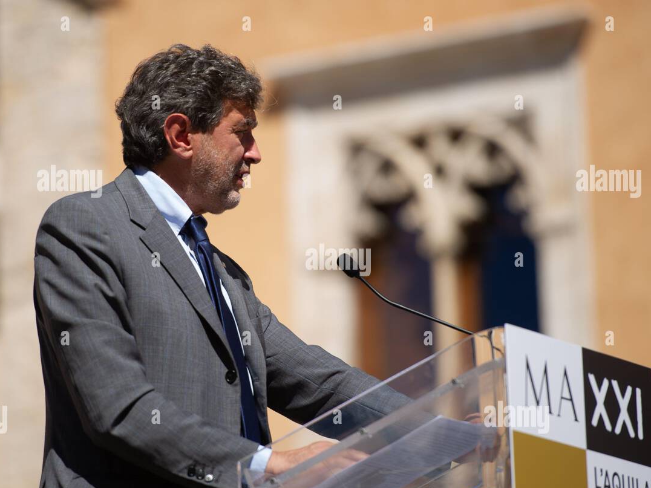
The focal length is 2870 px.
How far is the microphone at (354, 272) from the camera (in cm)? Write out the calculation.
Edges: (339, 255), (468, 335)
Physical span across the line of sight ≈ 29.6 cm
Span in the image = √((468 − 339)² + (335 − 255)²) = 152 px
Depth = focal length × physical span / span in the image = 2870 × 29.6 / 152 = 558.9 cm
